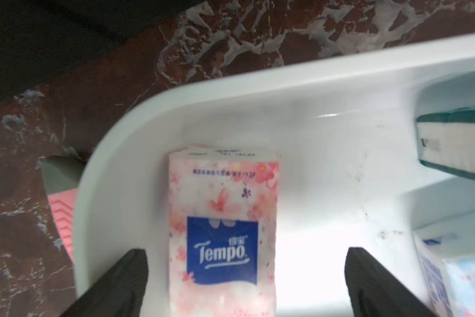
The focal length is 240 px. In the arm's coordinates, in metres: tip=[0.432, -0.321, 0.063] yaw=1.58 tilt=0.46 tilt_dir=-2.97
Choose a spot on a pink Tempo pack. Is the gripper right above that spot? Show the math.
Pink Tempo pack: at (223, 242)
Where the gripper would land: (247, 244)
Offset right in the image ≈ -0.010 m
Offset up in the image ≈ 0.000 m
Image right, in the arm's axes = (cos(yaw), sin(yaw)) = (cos(1.58), sin(1.58)) = (-0.009, 1.000)
Image up, in the arm's axes = (-sin(yaw), cos(yaw)) = (-1.000, -0.009)
Move = offset right × image right + offset up × image up = -0.010 × (-0.009, 1.000) + 0.000 × (-1.000, -0.009) = (0.000, -0.010) m
New position = tip + move = (0.432, -0.321) + (0.000, -0.010) = (0.432, -0.331) m
Distance to move = √(0.000² + (-0.010)²) = 0.010 m
Lined up (within 0.02 m)? 0.010 < 0.02, so yes
